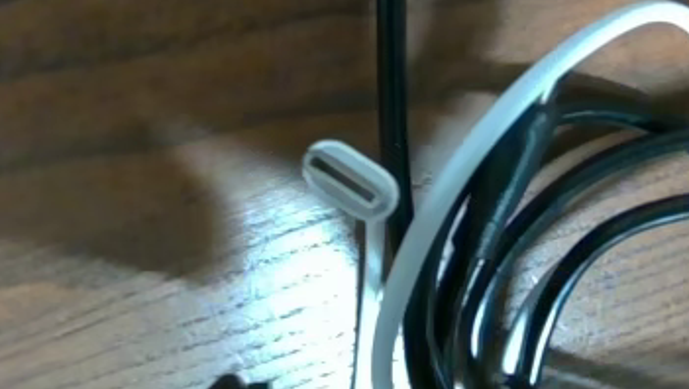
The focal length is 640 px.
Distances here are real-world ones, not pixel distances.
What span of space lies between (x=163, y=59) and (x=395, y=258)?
0.051 m

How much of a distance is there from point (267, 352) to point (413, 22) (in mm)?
66

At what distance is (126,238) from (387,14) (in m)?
0.057

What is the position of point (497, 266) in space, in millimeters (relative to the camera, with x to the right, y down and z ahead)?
(27, 12, 110)

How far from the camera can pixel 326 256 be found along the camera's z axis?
115 millimetres

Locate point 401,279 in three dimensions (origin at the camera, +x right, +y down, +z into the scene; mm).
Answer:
(10, 14, 106)

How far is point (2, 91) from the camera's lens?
0.317 feet

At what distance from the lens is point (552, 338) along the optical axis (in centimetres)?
13.0

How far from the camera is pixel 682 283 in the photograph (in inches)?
5.11

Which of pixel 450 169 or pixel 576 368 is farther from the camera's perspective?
pixel 576 368

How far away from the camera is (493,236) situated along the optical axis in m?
0.104

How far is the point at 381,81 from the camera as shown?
0.340 feet

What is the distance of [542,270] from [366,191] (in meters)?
0.040

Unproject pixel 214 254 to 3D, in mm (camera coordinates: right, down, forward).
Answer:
(-22, 10, 112)

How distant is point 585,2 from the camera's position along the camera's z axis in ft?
0.341

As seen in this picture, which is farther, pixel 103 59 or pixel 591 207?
pixel 591 207

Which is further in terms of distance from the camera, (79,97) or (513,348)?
(513,348)

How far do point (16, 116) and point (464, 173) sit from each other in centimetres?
7.0

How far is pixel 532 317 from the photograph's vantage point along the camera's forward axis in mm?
118

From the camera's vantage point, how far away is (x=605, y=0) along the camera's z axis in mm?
104
